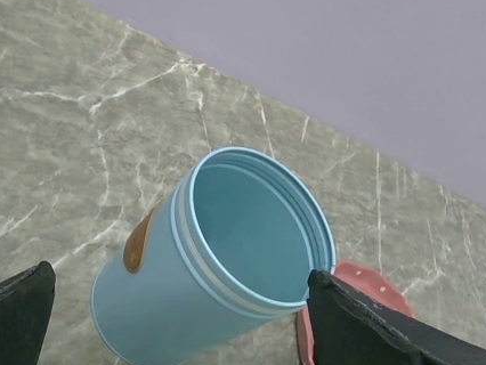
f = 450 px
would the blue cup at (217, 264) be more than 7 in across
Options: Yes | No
No
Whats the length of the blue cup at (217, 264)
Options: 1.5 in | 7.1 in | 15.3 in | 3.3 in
7.1 in
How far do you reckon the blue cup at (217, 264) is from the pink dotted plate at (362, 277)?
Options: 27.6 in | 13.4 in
13.4 in
